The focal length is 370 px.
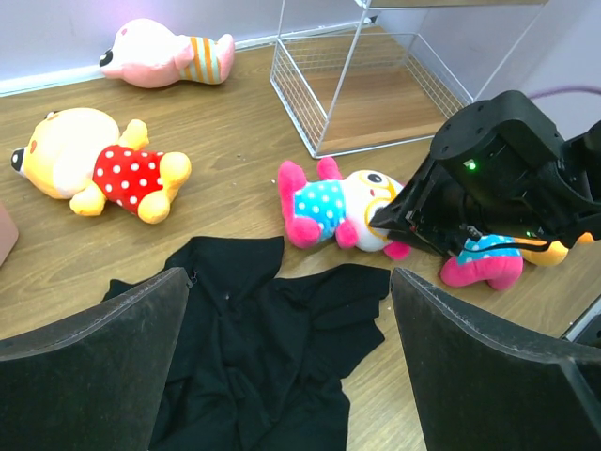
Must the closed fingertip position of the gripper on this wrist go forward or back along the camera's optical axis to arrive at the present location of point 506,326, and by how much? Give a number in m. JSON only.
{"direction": "back", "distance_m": 0.063}

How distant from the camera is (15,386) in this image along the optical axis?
0.204 feet

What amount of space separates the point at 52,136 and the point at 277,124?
322 mm

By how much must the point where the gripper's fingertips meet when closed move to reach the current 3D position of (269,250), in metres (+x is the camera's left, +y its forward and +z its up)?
(0.036, 0.327, -0.008)

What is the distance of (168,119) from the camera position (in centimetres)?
56.7

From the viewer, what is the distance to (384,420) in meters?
0.41

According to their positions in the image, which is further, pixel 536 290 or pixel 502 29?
pixel 502 29

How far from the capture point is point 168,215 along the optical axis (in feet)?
1.58

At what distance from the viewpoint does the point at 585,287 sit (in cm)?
57.5

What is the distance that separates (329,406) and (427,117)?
0.55m

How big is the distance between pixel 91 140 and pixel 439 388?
1.488 ft

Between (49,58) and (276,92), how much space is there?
1.150ft

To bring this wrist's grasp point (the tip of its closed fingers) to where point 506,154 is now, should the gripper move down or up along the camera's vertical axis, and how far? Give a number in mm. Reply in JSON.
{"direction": "up", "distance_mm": 72}

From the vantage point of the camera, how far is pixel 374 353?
17.49 inches

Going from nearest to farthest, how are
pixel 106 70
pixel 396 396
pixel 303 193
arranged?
pixel 396 396 → pixel 303 193 → pixel 106 70

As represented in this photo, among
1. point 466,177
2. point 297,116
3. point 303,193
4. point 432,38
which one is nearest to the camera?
point 466,177

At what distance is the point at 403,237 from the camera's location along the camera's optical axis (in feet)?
1.45

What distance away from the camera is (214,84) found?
2.065 ft

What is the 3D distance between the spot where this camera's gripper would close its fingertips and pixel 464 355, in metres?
0.08

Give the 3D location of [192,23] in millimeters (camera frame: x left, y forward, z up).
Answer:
(190, 629, 357)

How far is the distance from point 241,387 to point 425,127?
548 mm

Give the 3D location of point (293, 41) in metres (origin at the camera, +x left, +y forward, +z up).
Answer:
(0.019, 0.733, 0.377)

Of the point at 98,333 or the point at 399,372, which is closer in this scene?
the point at 98,333

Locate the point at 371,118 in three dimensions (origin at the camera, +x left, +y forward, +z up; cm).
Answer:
(-12.2, 65.5, 19.8)

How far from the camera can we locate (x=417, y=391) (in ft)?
0.39

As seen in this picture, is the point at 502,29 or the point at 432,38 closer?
the point at 502,29

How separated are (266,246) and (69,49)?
0.43 m
